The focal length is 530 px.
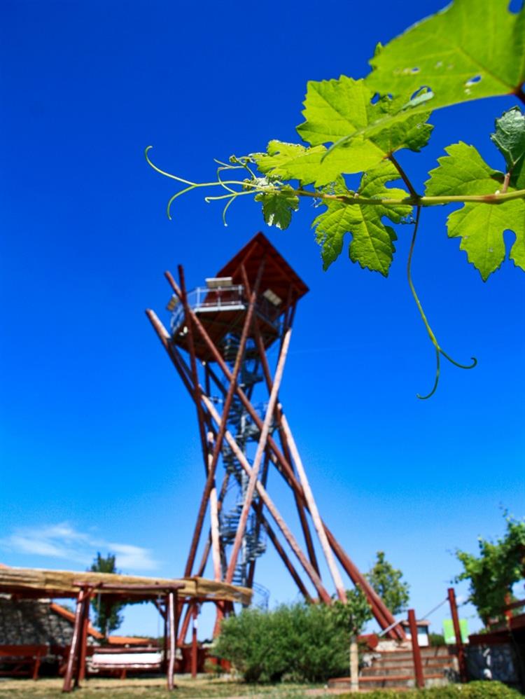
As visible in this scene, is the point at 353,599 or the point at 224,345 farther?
the point at 224,345

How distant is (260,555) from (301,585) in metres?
1.29

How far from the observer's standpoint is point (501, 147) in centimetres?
60

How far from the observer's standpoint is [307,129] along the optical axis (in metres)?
0.55

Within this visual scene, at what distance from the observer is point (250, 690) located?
8320 mm

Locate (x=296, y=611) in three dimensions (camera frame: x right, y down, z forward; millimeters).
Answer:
(697, 5366, 10891)

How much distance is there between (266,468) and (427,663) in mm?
6461

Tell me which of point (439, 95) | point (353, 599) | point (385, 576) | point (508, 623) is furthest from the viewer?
point (385, 576)

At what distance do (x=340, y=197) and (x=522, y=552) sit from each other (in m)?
13.1

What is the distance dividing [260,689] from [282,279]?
35.3ft

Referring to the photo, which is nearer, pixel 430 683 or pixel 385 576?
pixel 430 683

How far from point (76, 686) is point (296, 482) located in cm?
707

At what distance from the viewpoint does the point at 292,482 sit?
1425 centimetres

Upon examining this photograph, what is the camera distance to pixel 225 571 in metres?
14.2

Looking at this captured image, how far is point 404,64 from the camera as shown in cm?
40

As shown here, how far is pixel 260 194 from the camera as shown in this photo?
646mm

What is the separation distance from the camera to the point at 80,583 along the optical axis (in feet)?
29.4

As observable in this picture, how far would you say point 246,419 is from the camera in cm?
1532

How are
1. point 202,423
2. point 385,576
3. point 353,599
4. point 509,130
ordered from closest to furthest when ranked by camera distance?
point 509,130
point 353,599
point 202,423
point 385,576

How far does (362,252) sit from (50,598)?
14.4 metres

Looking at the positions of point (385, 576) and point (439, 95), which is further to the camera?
point (385, 576)

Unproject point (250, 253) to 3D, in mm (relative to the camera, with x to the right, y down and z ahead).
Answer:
(-352, -2764, 15234)

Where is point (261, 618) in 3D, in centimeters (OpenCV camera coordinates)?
(-2, 550, 1084)
